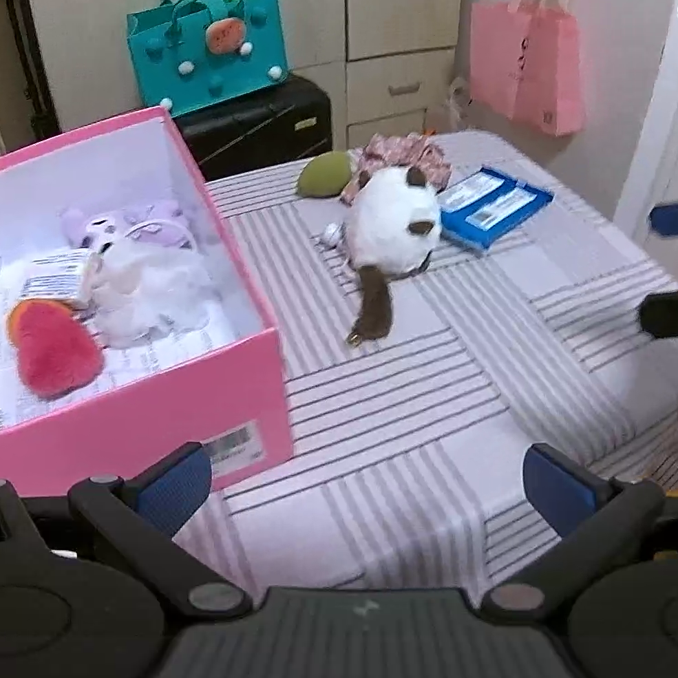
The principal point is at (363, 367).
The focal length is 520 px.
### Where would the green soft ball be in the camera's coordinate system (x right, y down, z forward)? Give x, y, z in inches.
-1.3, -5.4, 17.6

